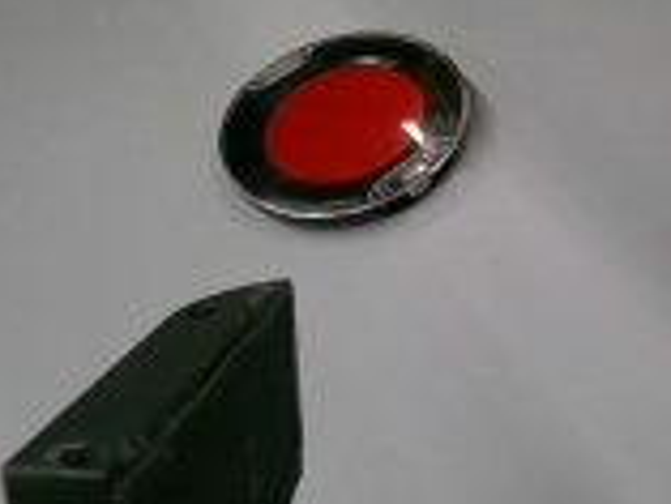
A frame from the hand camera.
Operator: Answer this for the image: point (297, 207) closer to the camera than point (126, 390)? Write 1 for yes and 0 for no.
Robot: 0
Operator: How much distance lies between point (220, 100) and point (245, 27), point to point, in mm? Just the number.
Robot: 30
Operator: Measure point (126, 390) to point (617, 228), straight line. Report lengths in mm. Just the number.
Robot: 141
